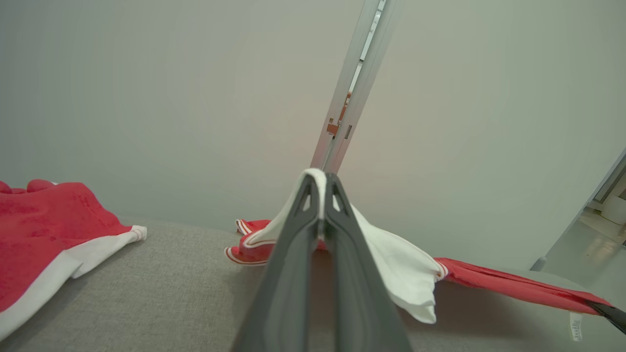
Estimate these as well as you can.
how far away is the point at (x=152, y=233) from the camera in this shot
0.277 m.
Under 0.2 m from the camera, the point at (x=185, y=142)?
no
